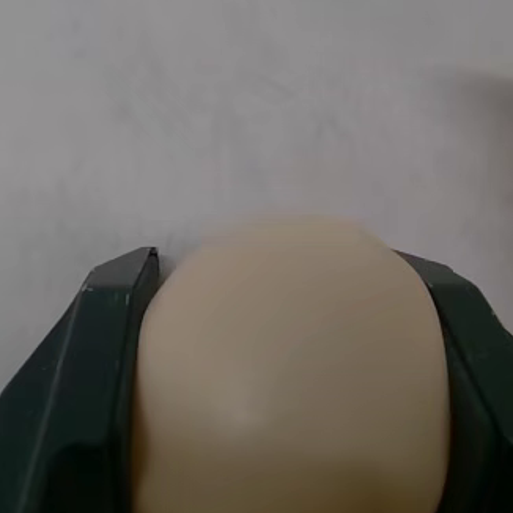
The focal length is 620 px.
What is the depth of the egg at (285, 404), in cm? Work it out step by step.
Actual size ≈ 3.4 cm
Endpoints: (134, 404), (447, 404)
Apparent size = 447 - 134 = 313 px
Depth = focal length × actual size / apparent size = 620 × 3.4 / 313 = 6.7 cm
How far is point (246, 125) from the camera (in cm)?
12.2
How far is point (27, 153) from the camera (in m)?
0.120
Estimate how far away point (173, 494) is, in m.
0.064
